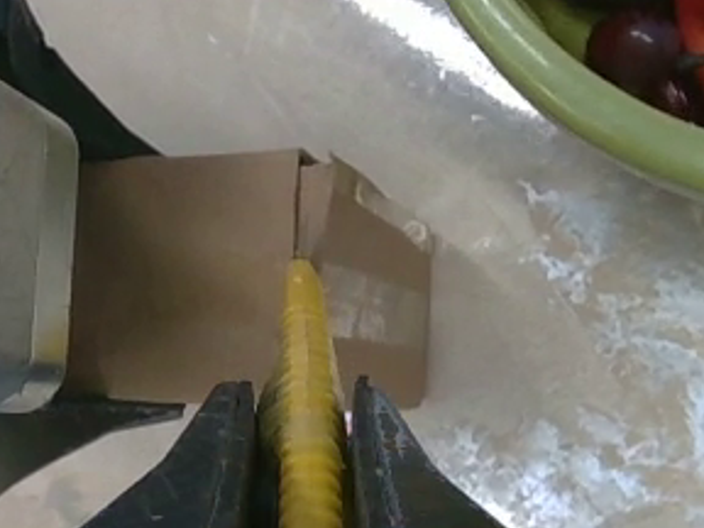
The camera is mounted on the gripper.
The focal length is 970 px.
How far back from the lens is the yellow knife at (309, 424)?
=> 123 millimetres.
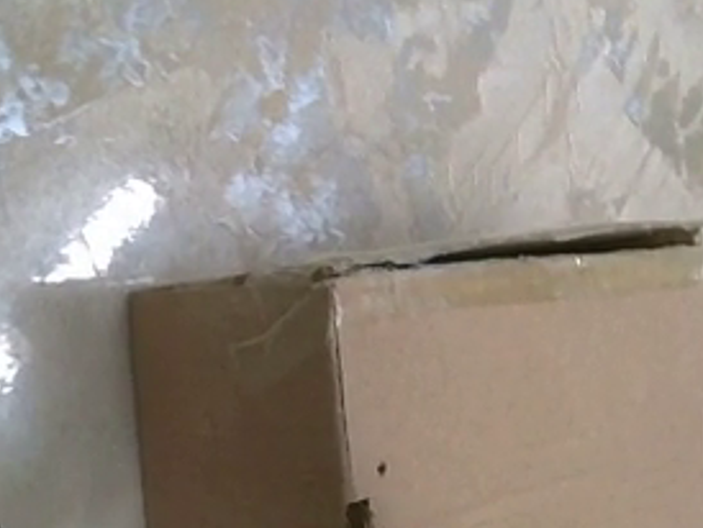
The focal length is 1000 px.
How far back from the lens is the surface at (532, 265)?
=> 184 millimetres.
